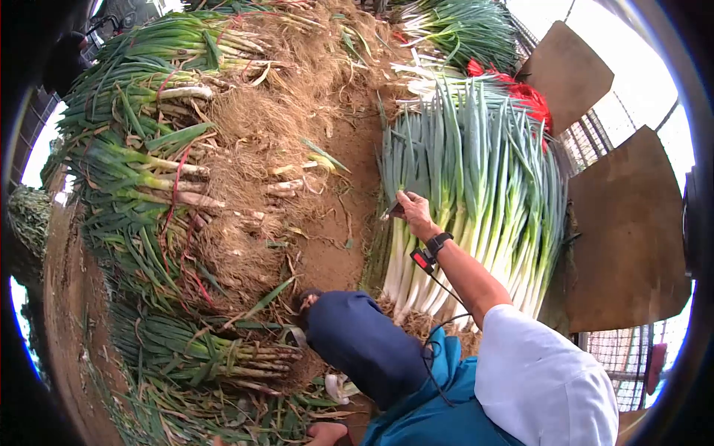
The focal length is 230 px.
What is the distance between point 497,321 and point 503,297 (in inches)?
3.38

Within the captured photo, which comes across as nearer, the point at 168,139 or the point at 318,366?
the point at 168,139

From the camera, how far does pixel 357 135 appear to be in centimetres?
102.2

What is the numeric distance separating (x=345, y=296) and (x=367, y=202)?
0.591 m

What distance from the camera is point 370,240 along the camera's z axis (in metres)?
0.837

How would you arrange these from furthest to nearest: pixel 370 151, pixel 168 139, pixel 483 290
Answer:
pixel 370 151
pixel 168 139
pixel 483 290

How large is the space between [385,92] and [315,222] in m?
0.790

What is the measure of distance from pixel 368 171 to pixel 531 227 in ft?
2.301

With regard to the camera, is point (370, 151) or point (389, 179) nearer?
point (389, 179)

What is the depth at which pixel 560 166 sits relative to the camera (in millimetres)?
1027

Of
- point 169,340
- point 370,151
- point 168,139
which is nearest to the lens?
point 168,139

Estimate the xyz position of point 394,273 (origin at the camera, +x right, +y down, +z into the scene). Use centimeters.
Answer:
(13.9, 17.8, 75.8)

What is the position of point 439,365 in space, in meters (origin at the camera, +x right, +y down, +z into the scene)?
(0.169, 0.284, 0.363)

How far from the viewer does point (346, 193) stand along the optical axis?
909 mm

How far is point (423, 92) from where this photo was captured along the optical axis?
102.3cm

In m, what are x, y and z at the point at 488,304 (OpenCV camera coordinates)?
(0.234, 0.144, 0.327)

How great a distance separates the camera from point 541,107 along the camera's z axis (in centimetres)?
99.3

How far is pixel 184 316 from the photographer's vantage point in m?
0.698

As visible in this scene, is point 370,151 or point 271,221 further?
point 370,151

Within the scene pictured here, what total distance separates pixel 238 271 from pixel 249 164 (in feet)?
1.121

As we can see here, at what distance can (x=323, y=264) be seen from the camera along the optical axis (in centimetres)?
82.9

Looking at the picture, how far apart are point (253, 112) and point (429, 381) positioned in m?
0.821

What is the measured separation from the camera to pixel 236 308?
66.7cm
